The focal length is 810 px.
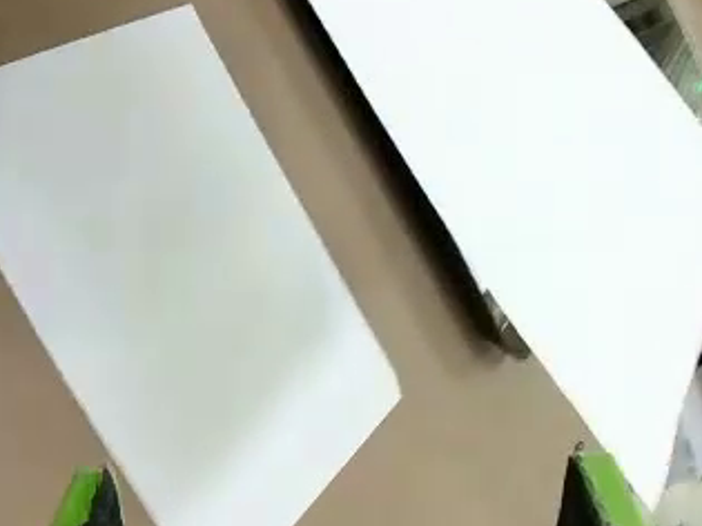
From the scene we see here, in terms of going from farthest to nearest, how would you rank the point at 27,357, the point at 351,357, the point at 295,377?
the point at 351,357 > the point at 295,377 > the point at 27,357

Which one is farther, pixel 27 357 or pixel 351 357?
pixel 351 357

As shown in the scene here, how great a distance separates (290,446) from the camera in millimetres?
464

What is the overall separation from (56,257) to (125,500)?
0.406 feet

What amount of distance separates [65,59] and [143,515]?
0.245 metres

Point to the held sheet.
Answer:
(484, 61)

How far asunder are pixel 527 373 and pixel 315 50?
0.333 m

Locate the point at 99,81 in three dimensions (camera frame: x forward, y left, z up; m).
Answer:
(0.424, 0.139, 0.101)

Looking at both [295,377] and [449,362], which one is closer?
[295,377]

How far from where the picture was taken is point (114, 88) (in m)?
0.432

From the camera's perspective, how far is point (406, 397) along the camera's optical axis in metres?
0.558

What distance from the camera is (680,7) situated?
6.158ft

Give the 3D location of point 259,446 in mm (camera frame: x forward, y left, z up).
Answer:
(445, 51, -104)

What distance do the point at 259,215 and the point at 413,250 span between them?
15.9 centimetres

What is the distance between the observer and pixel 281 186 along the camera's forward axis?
1.693 ft

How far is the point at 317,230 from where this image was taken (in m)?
0.530

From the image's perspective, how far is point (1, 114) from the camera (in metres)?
0.370

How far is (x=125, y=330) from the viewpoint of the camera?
1.302ft
